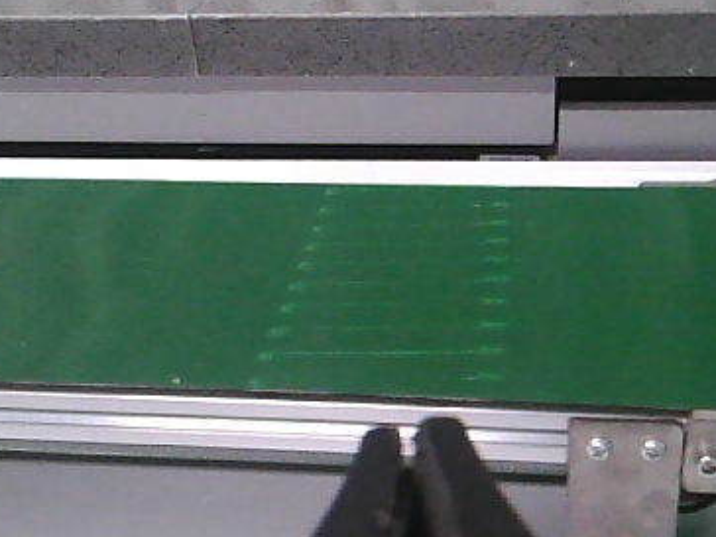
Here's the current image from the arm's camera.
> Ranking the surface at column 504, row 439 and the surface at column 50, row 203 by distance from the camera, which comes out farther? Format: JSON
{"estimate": "surface at column 50, row 203"}
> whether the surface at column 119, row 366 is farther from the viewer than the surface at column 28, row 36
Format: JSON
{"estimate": false}
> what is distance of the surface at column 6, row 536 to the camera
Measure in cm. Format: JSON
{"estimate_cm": 36.2}
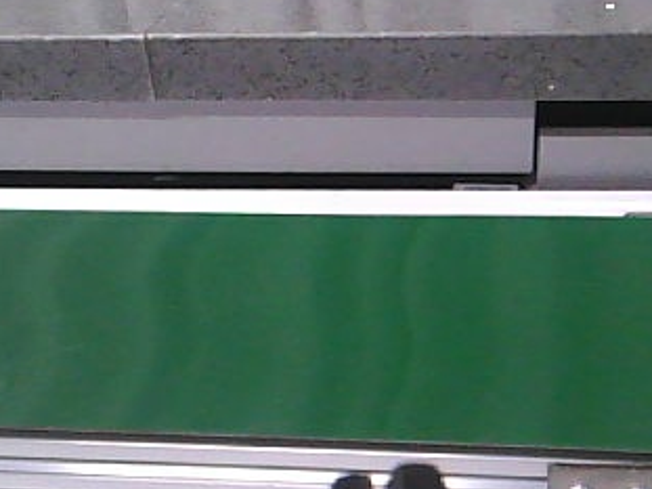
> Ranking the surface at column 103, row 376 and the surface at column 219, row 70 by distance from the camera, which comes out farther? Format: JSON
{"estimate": "surface at column 219, row 70"}
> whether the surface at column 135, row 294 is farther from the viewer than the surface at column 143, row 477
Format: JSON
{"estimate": true}
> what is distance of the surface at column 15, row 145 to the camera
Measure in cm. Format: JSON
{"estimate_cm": 64.8}
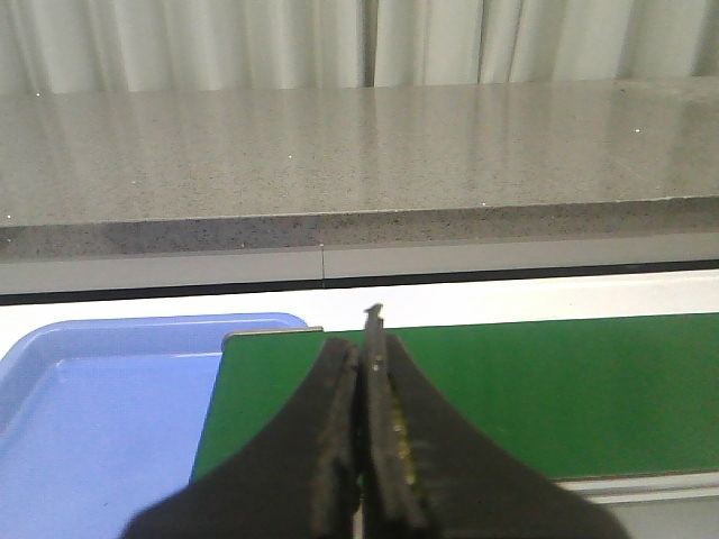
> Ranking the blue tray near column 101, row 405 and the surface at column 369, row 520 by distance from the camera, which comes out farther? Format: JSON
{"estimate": "blue tray near column 101, row 405"}
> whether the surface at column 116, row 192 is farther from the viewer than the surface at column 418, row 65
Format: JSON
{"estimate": false}
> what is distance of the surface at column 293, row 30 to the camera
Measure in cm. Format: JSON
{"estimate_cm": 107.9}
